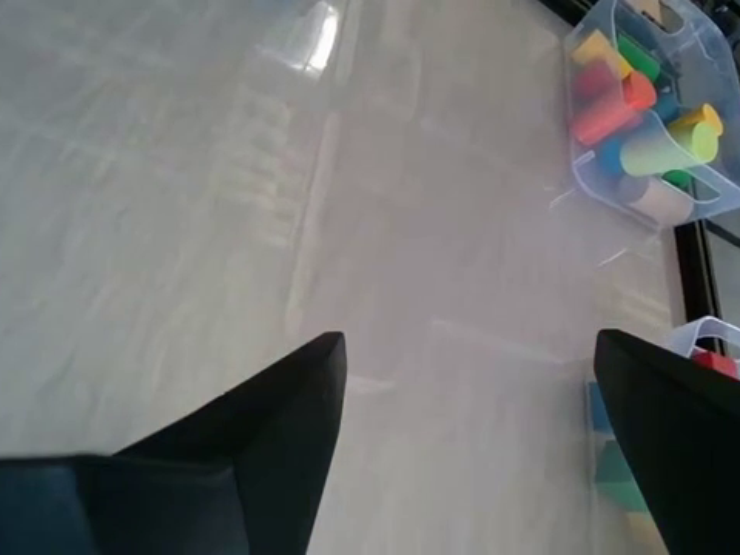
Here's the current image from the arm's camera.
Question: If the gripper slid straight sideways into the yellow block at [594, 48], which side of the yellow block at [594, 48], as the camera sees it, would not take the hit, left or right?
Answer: right

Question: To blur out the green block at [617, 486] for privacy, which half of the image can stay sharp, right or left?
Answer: left

